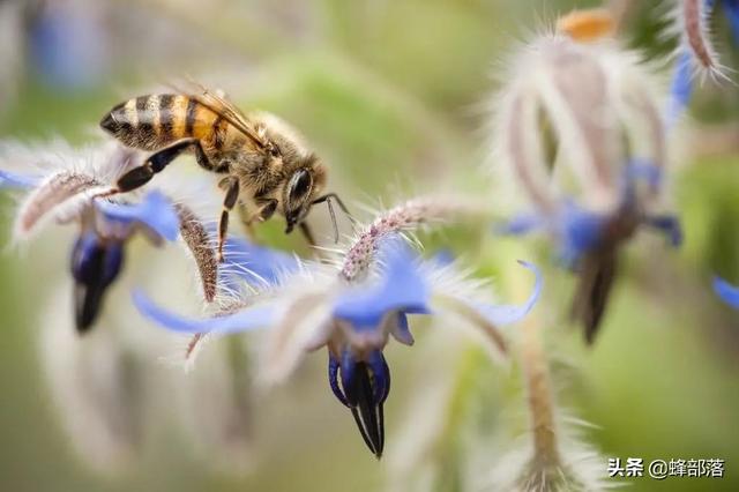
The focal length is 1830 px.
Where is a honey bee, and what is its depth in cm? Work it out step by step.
Location: (228, 153)
Endpoints: (112, 109), (348, 213)
Size in the image = √((348 − 112)² + (213 − 109)²) = 258 px
Physical size ≈ 1.6 cm
Distance = focal length × physical size ÷ size in the image = 1830 × 1.6 ÷ 258 = 11.3 cm
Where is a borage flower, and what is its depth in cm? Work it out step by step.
Location: (352, 321)
Endpoints: (144, 314), (532, 304)
Size in the image = √((532 − 144)² + (314 − 304)²) = 388 px
Physical size ≈ 2.1 cm
Distance = focal length × physical size ÷ size in the image = 1830 × 2.1 ÷ 388 = 9.9 cm
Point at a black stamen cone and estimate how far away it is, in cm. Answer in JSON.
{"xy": [366, 408], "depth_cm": 10.1}
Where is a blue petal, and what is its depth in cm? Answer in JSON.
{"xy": [207, 323], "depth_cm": 9.6}
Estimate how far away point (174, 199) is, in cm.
10.4
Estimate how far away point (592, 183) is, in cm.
10.3
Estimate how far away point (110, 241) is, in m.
0.109
